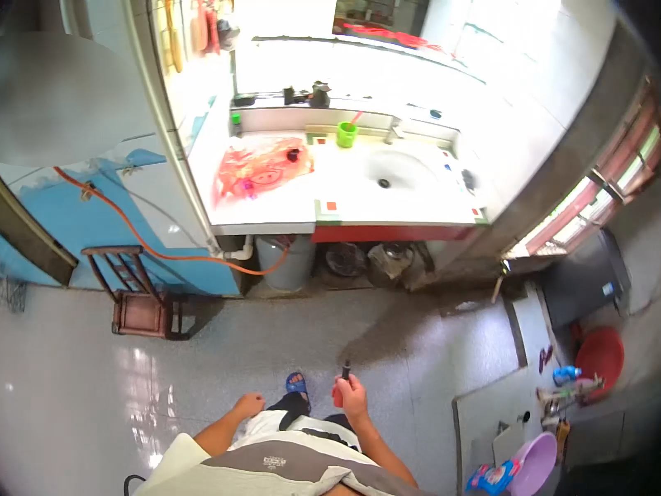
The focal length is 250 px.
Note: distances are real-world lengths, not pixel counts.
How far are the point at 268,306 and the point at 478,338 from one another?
1.421 metres

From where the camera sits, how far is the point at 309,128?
103.5 cm

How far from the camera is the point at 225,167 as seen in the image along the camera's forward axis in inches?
30.82

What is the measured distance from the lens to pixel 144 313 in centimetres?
93.2

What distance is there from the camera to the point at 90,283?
2.826ft

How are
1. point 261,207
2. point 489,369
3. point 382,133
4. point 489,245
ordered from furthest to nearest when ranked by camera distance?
point 489,369
point 489,245
point 382,133
point 261,207

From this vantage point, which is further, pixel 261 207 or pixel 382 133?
pixel 382 133

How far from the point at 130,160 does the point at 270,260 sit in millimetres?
784

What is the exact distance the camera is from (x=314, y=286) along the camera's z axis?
1.401 m

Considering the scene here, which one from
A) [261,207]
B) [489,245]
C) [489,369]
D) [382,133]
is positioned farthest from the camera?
[489,369]

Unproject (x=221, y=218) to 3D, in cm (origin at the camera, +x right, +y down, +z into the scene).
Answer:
(-35.1, -9.8, 76.6)

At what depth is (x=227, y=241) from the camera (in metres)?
0.931

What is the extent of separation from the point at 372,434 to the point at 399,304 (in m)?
1.141

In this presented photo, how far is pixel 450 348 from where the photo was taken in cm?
141.2

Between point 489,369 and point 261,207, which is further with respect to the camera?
point 489,369

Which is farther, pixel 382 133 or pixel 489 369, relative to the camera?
pixel 489 369

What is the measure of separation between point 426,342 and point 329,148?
48.52 inches

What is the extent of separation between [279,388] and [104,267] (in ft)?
3.461

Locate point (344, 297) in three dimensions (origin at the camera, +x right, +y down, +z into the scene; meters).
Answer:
(0.084, 0.287, 1.462)

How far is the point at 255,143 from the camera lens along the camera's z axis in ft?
2.827

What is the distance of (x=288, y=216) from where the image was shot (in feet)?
2.738

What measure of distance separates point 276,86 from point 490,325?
198.1 centimetres

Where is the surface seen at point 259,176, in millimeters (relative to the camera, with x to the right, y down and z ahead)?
(-249, -254, 848)
